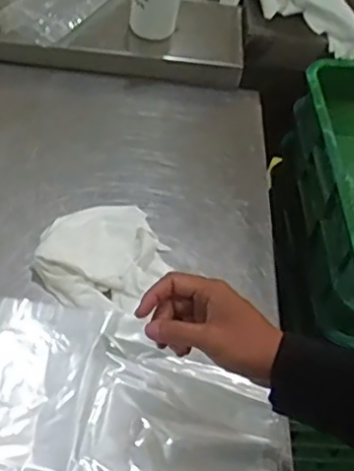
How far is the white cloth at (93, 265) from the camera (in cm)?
73.1
